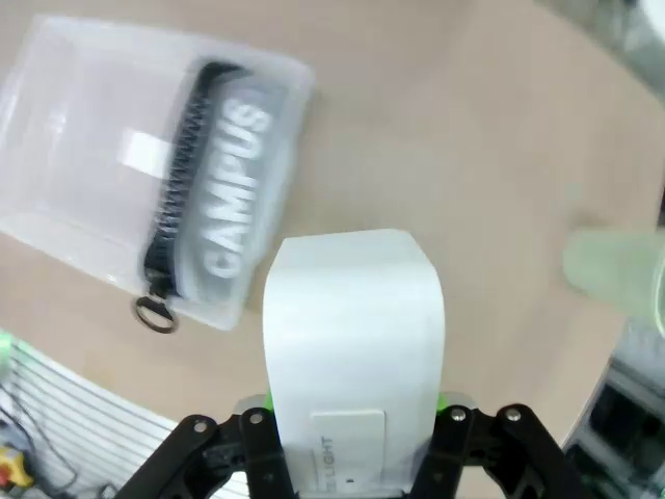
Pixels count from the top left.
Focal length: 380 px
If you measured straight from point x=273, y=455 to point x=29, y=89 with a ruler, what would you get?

~0.462 metres.

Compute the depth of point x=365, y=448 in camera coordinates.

~0.097 metres.

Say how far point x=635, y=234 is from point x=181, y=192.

~0.374 metres.

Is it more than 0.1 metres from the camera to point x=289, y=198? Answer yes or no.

Yes.

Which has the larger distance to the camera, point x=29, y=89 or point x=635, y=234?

Point x=29, y=89.

